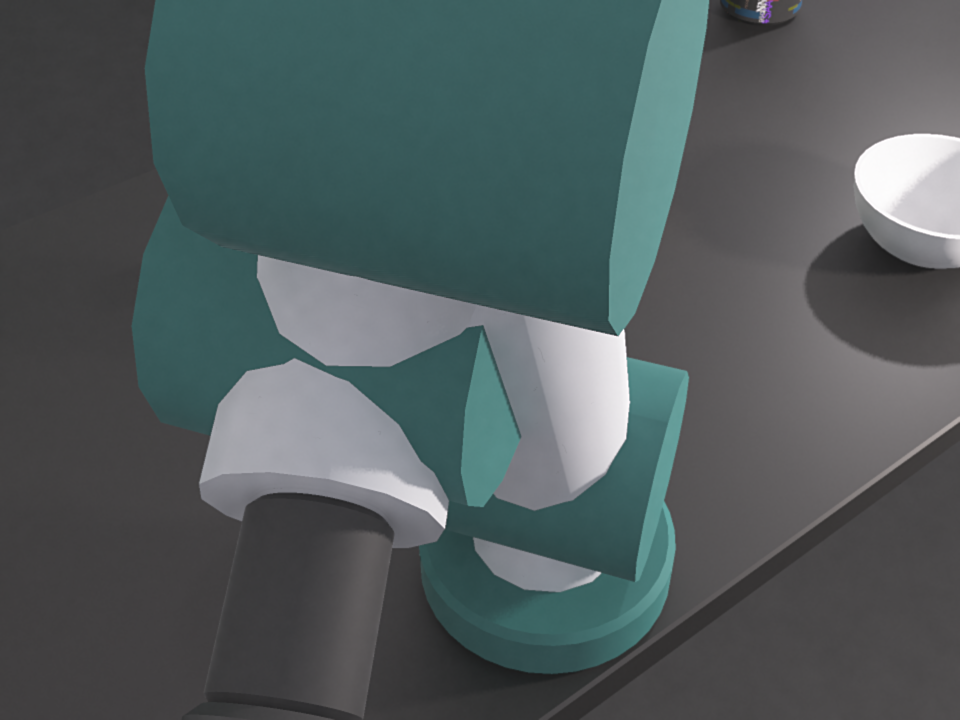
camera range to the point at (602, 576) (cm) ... 60
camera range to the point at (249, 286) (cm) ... 36
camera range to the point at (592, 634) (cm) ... 58
